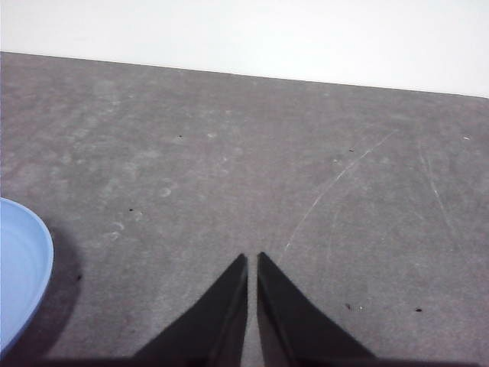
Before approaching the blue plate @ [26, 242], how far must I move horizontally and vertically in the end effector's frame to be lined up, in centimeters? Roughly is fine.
17 cm to the left, then 6 cm down
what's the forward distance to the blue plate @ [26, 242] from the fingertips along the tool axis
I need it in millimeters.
123 mm
